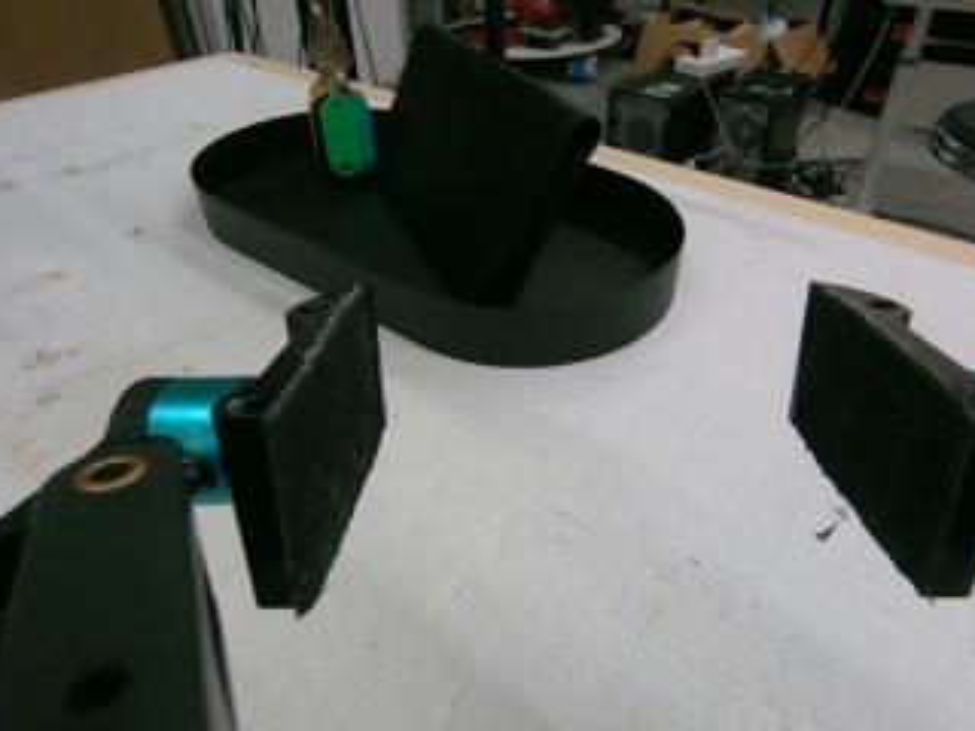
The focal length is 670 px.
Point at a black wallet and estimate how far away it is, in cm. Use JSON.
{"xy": [489, 144], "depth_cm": 31.5}
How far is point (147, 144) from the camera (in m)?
0.48
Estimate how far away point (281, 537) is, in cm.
7.5
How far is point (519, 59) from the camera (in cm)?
272.9
